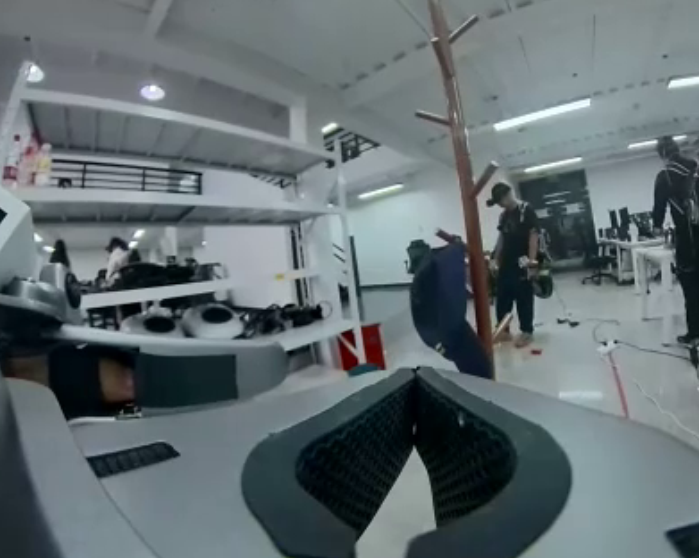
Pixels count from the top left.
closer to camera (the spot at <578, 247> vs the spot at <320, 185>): the spot at <320, 185>
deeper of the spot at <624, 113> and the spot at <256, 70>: the spot at <624, 113>
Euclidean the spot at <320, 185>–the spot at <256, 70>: 3.8 feet
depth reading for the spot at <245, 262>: 17.5 feet
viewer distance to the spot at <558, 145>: 11.9 feet
